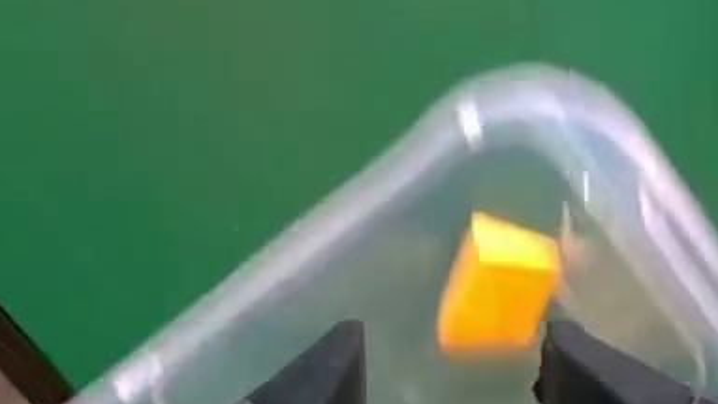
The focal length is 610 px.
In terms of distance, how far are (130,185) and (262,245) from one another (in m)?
0.052

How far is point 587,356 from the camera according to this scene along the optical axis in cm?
8.4

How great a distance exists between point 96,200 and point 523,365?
16.3cm

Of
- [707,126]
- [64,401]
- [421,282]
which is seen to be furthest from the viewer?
[64,401]

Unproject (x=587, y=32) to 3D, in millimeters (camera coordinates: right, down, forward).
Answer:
(68, -50, 179)

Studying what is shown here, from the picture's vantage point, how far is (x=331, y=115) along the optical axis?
0.203m

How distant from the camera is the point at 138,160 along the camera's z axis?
0.222 meters

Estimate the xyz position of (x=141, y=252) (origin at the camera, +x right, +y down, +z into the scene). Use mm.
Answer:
(-79, 19, 230)

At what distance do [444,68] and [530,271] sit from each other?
68 mm

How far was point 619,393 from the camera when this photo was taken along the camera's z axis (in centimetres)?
7.2

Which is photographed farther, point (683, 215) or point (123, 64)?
point (123, 64)

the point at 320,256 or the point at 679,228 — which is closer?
the point at 679,228

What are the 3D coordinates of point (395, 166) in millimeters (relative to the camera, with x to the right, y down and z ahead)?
(12, -11, 200)

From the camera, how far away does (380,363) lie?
0.703ft

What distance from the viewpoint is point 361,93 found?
0.652ft

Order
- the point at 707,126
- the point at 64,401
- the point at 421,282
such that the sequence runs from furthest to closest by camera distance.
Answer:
the point at 64,401 > the point at 421,282 > the point at 707,126

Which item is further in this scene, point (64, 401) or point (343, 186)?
point (64, 401)

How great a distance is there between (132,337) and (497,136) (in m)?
0.156

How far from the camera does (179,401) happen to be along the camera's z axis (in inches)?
9.32

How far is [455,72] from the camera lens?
0.191 m

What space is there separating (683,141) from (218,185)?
151 millimetres

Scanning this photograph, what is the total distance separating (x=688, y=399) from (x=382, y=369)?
0.502ft

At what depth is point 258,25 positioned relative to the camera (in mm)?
202
